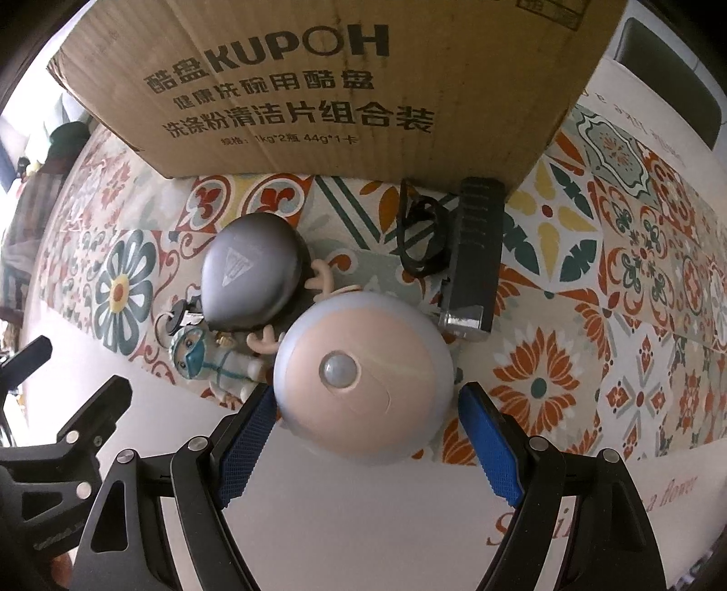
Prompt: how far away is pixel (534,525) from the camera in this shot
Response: Depth: 4.1cm.

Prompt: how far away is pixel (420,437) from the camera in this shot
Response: Depth: 9.5cm.

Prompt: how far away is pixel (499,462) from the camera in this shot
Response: Depth: 7.2cm.

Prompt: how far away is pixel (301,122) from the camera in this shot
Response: Depth: 9.6cm.

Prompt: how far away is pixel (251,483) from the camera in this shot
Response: Depth: 12.0cm.

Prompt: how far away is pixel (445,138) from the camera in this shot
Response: Depth: 9.2cm.

